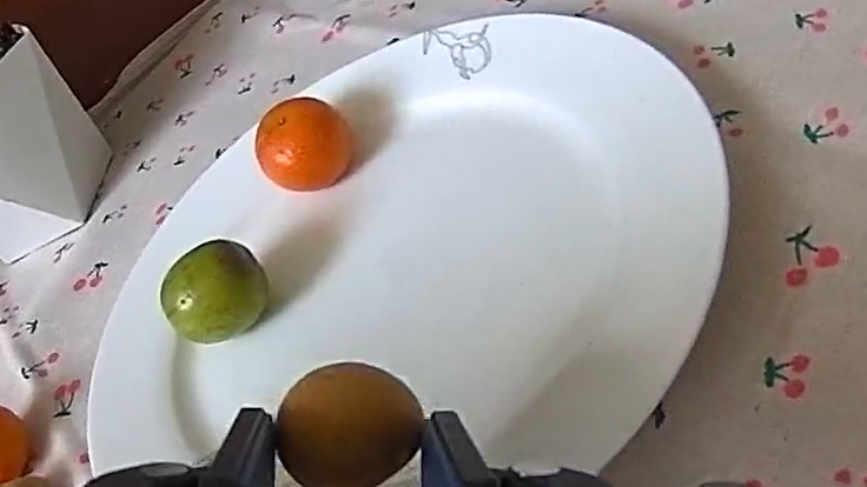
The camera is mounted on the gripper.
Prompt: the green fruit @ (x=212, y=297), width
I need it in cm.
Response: About 3.2 cm.

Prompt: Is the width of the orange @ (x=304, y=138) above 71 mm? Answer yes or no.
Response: No.

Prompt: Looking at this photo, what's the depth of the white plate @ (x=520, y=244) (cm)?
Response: About 23.5 cm.

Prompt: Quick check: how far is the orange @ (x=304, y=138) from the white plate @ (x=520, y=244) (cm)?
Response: About 8.6 cm.

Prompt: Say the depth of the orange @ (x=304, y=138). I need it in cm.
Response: About 28.6 cm.

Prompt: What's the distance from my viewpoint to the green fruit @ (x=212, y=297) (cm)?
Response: About 25.5 cm.

